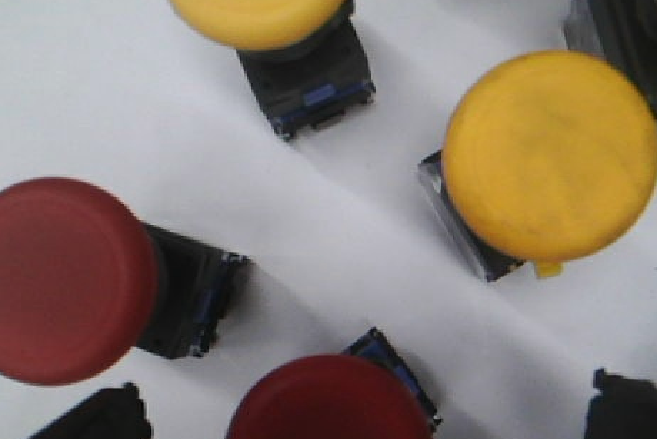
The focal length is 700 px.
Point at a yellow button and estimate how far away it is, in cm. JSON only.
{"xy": [553, 139], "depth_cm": 12.4}
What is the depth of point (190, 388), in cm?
20.1
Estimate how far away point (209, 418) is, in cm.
20.0
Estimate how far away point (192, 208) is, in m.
0.203
